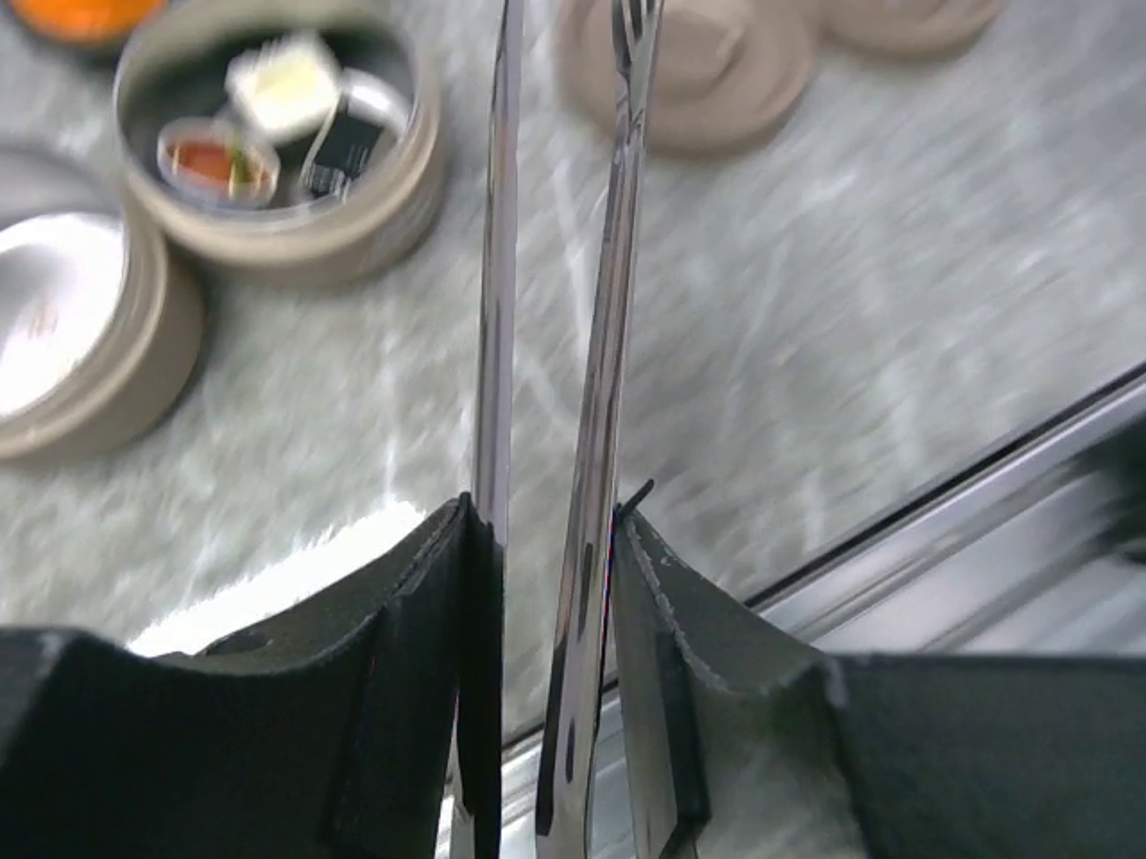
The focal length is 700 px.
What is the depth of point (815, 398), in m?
0.288
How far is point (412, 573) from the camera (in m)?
0.101
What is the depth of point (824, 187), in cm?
31.4
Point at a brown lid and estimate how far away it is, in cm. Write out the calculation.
Location: (897, 27)
Edges: (826, 29), (983, 29)
Size in pixels = 983 − 826 = 157 px
True size ≈ 7.2 cm
Distance from the camera = focal length × true size / size in pixels = 700 × 7.2 / 157 = 32.1 cm
